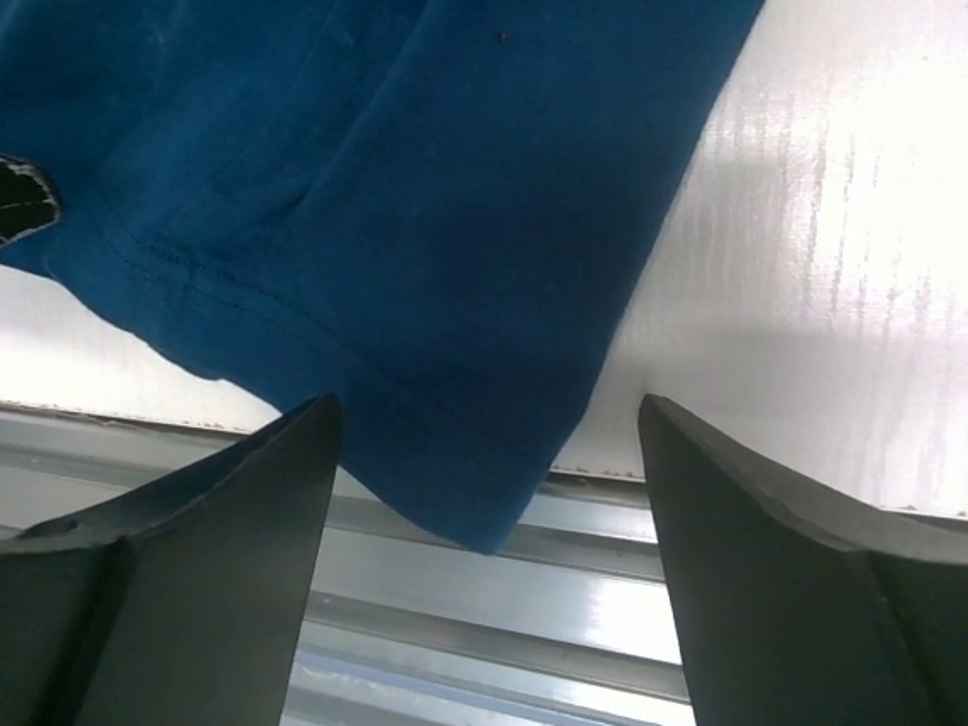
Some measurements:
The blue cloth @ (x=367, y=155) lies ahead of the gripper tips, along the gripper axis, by 5 cm.
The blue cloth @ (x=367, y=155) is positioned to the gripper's left.
